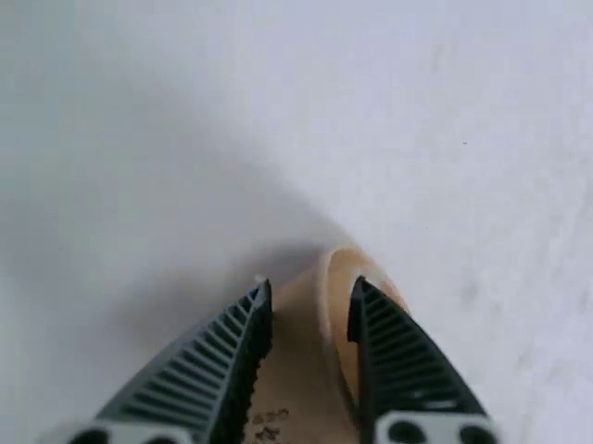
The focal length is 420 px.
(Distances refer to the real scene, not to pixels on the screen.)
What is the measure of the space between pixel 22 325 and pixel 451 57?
0.187 metres

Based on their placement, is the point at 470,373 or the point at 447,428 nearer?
the point at 447,428

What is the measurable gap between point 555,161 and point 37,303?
19.7 cm

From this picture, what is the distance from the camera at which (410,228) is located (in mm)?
148

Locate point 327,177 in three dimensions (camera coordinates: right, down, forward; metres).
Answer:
(0.014, -0.013, 0.143)

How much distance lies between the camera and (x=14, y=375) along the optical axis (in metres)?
0.182

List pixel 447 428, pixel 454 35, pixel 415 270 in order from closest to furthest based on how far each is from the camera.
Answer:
pixel 447 428, pixel 454 35, pixel 415 270

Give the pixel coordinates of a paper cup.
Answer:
(296,371)

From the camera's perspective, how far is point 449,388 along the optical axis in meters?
0.085

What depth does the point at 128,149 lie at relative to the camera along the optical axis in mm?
143

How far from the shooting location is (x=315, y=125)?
138 millimetres

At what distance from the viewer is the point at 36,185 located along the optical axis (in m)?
0.149

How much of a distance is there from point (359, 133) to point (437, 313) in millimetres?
76

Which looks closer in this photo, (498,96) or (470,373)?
(498,96)

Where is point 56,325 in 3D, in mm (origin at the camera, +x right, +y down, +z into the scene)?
(-93, 44, 171)

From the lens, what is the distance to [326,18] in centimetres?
12.7

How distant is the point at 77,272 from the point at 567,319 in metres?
0.188

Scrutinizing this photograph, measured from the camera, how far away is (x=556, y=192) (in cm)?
14.6
